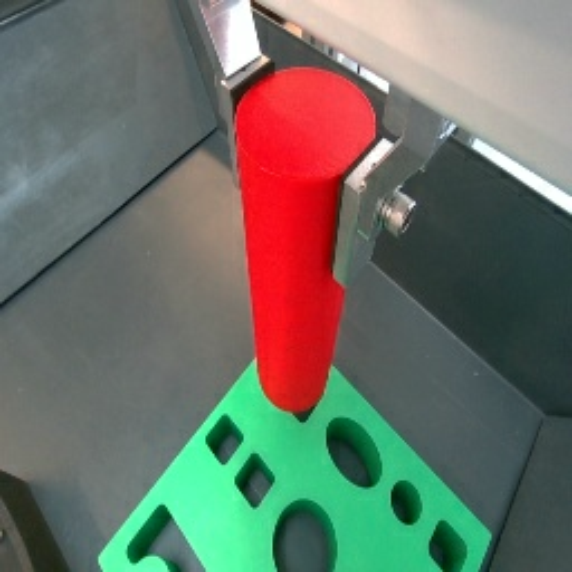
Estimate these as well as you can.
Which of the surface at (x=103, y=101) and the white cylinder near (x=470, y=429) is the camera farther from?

not in frame

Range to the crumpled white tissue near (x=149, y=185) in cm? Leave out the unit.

crumpled white tissue not visible

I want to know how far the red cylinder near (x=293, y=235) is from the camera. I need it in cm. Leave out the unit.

13.3

